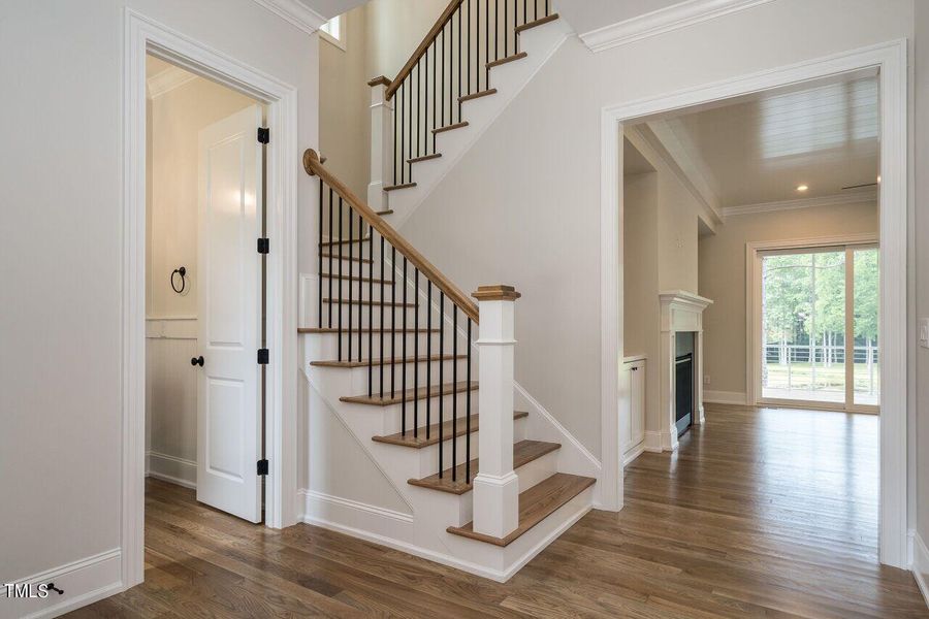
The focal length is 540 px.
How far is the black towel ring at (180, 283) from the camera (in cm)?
377.7
